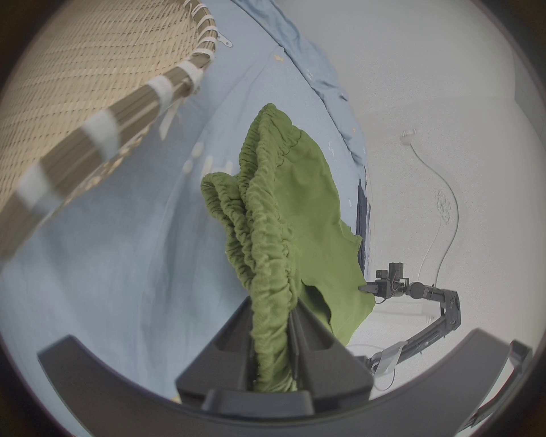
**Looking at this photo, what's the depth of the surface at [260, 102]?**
19 cm

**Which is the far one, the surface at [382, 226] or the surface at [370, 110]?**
the surface at [370, 110]

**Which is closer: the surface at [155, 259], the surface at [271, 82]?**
the surface at [155, 259]

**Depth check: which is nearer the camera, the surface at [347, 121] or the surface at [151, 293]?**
the surface at [151, 293]

